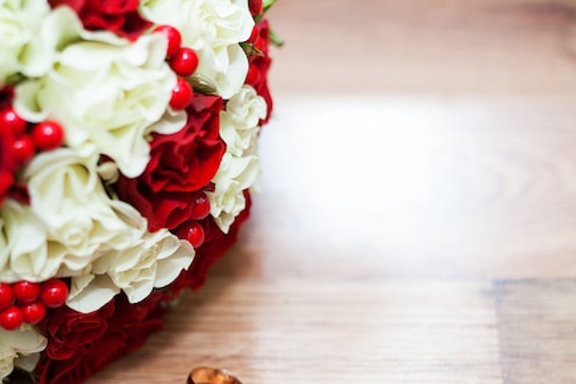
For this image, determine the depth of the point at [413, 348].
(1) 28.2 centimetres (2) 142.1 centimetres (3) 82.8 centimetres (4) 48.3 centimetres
(4) 48.3 centimetres
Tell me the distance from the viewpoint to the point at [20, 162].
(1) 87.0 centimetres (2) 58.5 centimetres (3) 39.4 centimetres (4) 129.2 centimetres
(3) 39.4 centimetres
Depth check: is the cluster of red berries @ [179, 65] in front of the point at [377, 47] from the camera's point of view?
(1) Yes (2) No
(1) Yes
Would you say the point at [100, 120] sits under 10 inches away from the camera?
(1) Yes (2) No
(2) No
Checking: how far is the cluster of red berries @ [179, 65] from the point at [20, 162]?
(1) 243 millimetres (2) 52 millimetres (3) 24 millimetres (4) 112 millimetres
(2) 52 millimetres
